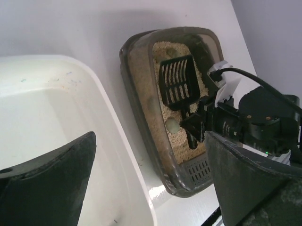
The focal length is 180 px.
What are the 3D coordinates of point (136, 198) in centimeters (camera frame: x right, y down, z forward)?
(-2.9, 15.5, 33.0)

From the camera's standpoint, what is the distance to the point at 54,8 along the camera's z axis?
0.350 metres

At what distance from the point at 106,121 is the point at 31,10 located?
0.802 feet

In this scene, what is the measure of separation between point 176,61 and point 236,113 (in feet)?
0.610

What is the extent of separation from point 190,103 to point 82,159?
357 millimetres

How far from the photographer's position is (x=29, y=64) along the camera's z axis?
25.9cm

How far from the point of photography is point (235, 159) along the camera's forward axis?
94 millimetres

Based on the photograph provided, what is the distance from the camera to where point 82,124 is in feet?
1.125

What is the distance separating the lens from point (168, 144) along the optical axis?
337 millimetres

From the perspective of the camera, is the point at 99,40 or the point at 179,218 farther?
the point at 179,218

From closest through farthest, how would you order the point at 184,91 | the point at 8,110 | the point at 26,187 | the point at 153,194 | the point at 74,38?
the point at 26,187 → the point at 8,110 → the point at 74,38 → the point at 153,194 → the point at 184,91

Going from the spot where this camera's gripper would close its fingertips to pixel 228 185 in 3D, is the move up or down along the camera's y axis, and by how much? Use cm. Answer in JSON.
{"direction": "down", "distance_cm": 2.2}

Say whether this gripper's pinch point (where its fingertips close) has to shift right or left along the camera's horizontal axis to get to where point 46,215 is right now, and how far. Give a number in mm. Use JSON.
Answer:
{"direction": "left", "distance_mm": 45}

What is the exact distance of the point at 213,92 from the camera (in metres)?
0.499

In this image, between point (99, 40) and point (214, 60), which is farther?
point (214, 60)

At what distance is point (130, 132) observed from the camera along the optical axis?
39.2 cm

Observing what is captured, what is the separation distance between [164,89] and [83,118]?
0.185 metres

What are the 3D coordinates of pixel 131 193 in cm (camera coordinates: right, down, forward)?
(-3.8, 15.0, 33.9)

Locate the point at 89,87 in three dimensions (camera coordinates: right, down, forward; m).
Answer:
(-0.107, -0.043, 0.310)

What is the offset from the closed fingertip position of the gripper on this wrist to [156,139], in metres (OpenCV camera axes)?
(0.009, 0.030, 0.193)

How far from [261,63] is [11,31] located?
2.717ft

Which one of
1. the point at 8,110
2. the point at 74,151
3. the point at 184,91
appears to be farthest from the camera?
the point at 184,91

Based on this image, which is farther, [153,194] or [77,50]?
[153,194]

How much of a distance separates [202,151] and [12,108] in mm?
417

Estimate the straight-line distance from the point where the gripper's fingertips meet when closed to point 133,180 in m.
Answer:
0.199

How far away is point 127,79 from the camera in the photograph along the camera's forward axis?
0.346m

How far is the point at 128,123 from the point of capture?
393 millimetres
